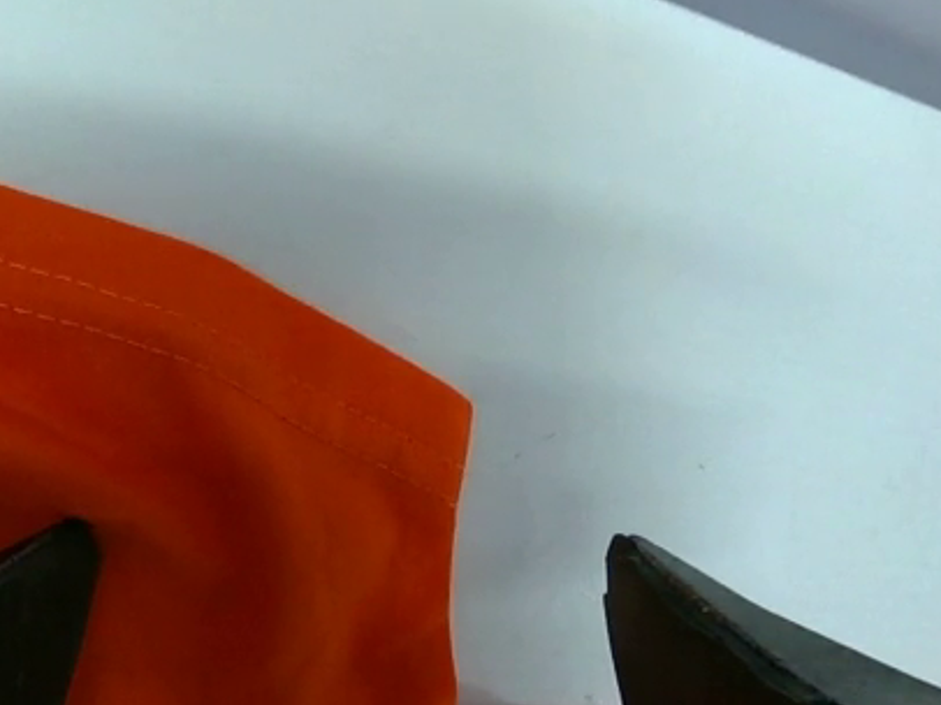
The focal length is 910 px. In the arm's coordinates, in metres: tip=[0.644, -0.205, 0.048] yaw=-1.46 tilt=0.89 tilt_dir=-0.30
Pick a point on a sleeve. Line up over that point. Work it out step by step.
Sleeve: at (223, 576)
Where the gripper would land: (315, 535)
Error right in the image ≈ -0.016 m
Error up in the image ≈ -0.007 m
Image right, in the arm's axes = (cos(yaw), sin(yaw)) = (cos(-1.46), sin(-1.46)) = (0.111, -0.994)
Image up, in the arm's axes = (-sin(yaw), cos(yaw)) = (0.994, 0.111)
Move = error right * image right + error up * image up = -0.016 * (0.111, -0.994) + (-0.007) * (0.994, 0.111) = (-0.009, 0.015) m
New position = tip + move = (0.644, -0.205) + (-0.009, 0.015) = (0.635, -0.190) m
Length of the move = sqrt((-0.009)^2 + 0.015^2) = 0.017 m
Lined up to begin with (within 0.02 m)? 0.017 < 0.02, so yes
